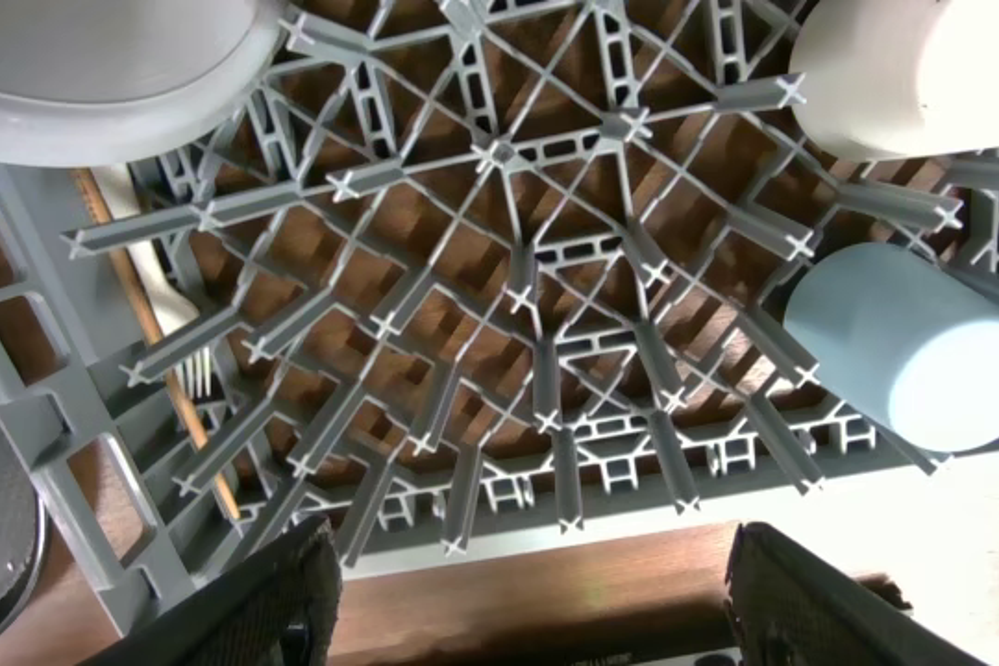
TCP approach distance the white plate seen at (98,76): 128 millimeters.
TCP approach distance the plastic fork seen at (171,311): 217 millimeters.
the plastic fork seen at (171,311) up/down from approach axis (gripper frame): Down: 50 millimeters.
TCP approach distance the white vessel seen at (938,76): 136 millimeters.
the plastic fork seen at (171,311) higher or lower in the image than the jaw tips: Higher.
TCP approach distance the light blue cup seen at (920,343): 132 millimeters.
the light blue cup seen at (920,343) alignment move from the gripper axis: Right: 145 millimeters, then down: 26 millimeters.
